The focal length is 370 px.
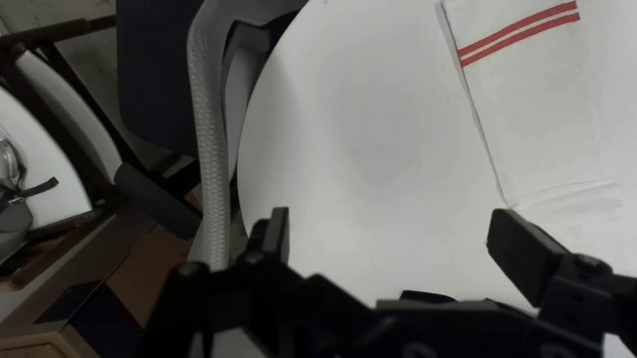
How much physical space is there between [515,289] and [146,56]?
3.204 ft

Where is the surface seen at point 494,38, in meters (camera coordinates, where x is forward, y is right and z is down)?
(0.475, 0.226, -0.186)

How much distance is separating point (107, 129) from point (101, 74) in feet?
1.920

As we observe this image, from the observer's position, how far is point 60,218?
1.073 meters

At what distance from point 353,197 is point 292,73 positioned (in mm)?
234

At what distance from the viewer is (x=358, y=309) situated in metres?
0.086

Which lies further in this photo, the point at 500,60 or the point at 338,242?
the point at 338,242

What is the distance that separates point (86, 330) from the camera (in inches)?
44.00

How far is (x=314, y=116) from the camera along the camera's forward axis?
580mm

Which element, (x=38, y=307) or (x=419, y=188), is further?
(x=38, y=307)

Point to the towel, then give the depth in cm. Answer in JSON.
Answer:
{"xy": [537, 114], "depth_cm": 51.1}

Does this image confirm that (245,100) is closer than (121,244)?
Yes

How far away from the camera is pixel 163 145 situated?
1.057m

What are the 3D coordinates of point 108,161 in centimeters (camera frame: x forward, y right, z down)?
(105.5, -61.3, -5.4)

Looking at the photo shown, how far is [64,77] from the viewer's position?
105.3cm

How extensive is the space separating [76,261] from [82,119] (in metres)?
0.745

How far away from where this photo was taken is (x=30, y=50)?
0.976 meters

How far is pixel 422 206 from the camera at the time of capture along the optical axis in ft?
2.039
